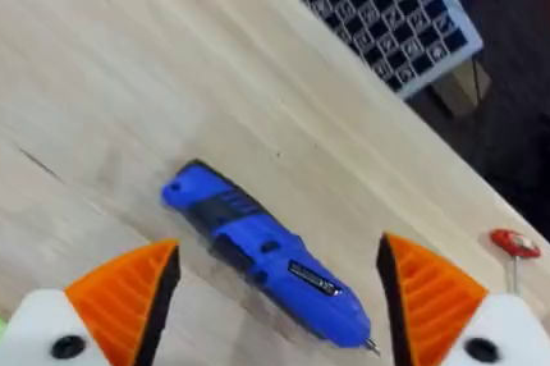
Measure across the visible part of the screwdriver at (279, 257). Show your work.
True size ≈ 5.3 cm
Endpoints: (255, 286), (298, 235)
Apparent size = √((298 - 255)² + (286 - 235)²) = 67 px
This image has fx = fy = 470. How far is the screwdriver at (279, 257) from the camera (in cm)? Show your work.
Distance = focal length · true size / apparent size = 470 · 5.3 / 67 = 37.2 cm
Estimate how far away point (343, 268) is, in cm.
43.6
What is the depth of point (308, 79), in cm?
47.4
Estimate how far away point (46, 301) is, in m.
0.135
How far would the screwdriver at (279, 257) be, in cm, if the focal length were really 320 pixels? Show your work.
Distance = focal length · true size / apparent size = 320 · 5.3 / 67 = 25.3 cm
